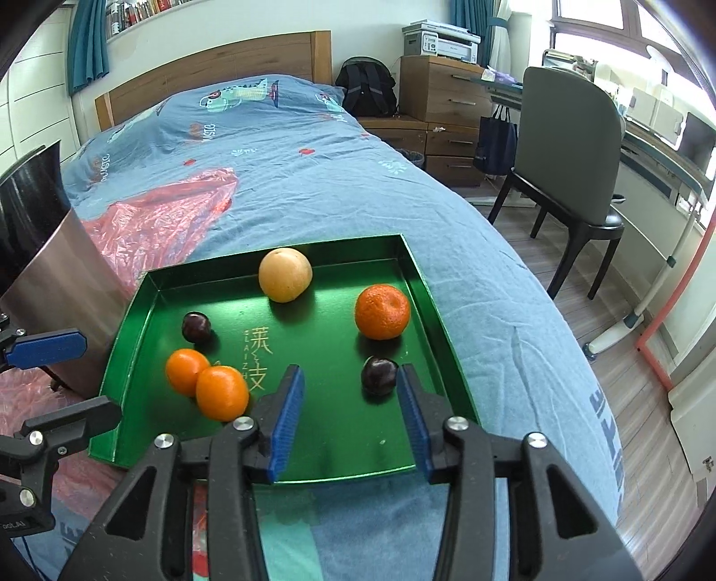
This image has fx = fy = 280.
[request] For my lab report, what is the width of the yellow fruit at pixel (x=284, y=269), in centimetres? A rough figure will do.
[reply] I'd estimate 5 centimetres.
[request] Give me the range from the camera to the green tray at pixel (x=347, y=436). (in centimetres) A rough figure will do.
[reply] Around 18 centimetres.
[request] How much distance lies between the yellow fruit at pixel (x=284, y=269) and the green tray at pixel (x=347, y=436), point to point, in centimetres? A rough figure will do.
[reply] 15 centimetres
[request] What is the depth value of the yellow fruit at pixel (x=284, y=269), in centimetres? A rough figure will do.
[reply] Close to 24 centimetres.
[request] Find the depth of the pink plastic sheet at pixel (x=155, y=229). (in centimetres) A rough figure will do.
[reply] Its depth is about 36 centimetres.
